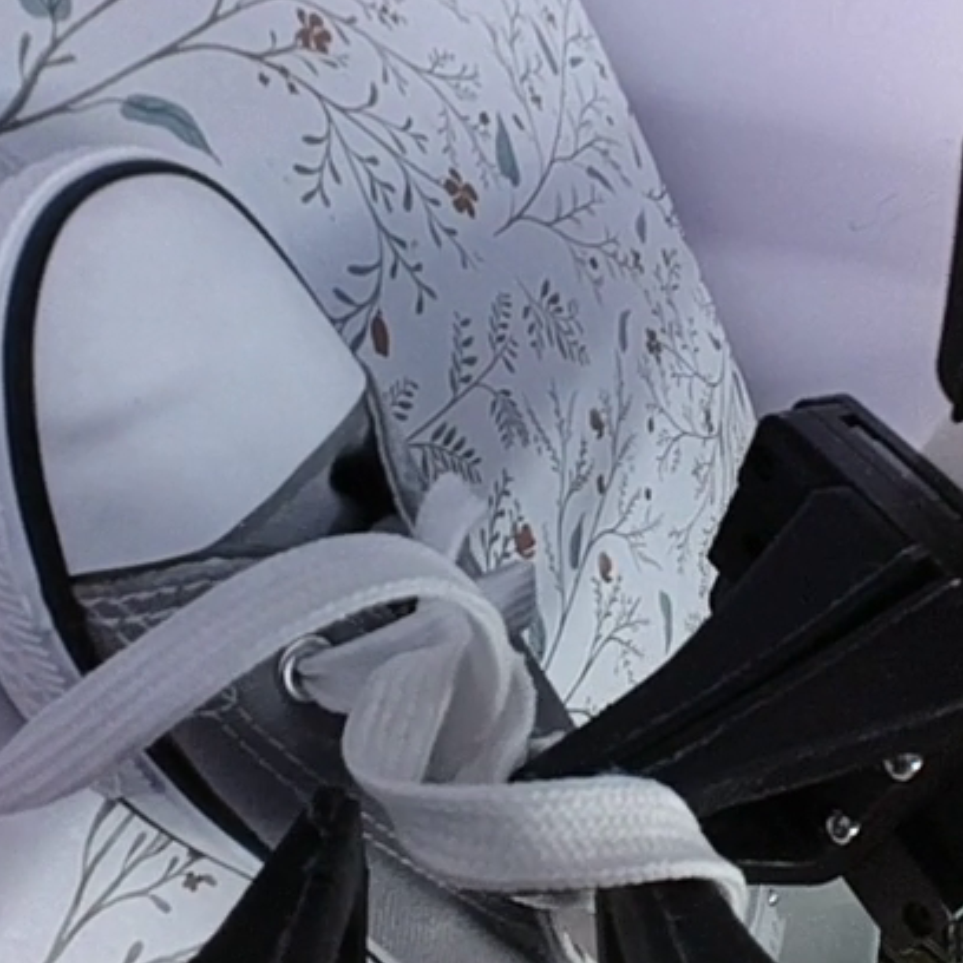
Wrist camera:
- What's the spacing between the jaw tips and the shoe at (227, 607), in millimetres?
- My estimate: 44 millimetres.
